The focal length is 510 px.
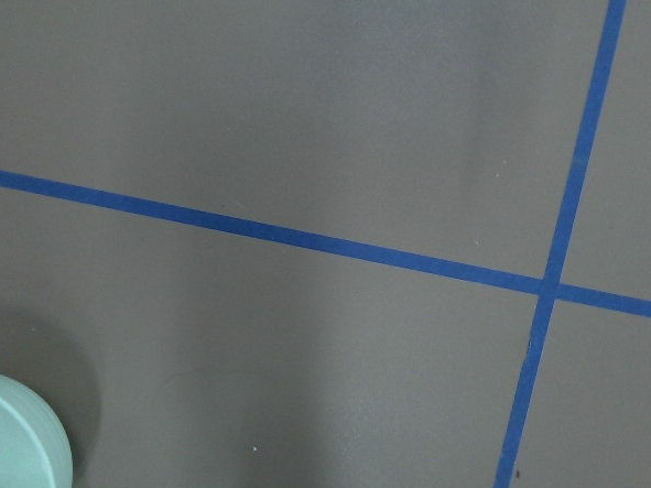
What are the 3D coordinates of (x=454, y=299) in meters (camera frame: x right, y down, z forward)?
(0.080, 0.034, 0.313)

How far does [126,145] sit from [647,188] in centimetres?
31.7

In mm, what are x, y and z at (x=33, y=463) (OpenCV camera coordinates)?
(-187, 140, 327)

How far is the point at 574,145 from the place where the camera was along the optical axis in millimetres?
301

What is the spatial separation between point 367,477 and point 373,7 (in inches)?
11.46

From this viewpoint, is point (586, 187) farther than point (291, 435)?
No

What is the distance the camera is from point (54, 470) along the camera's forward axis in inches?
10.94

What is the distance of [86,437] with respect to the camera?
1.089ft

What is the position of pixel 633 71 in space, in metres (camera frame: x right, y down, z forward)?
(0.182, -0.102, 0.296)

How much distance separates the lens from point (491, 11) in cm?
29.7

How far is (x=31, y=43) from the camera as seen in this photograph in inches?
12.28

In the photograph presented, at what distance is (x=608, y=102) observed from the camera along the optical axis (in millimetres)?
298

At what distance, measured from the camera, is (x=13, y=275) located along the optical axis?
12.80 inches

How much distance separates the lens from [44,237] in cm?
32.2

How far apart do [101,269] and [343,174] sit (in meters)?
0.163

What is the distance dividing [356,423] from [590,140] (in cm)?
22.5

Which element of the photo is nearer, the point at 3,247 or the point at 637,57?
the point at 637,57

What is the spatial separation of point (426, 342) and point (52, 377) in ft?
0.790

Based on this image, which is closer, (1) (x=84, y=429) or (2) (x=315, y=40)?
(2) (x=315, y=40)

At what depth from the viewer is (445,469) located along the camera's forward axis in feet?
1.058

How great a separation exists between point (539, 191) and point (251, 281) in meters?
0.184
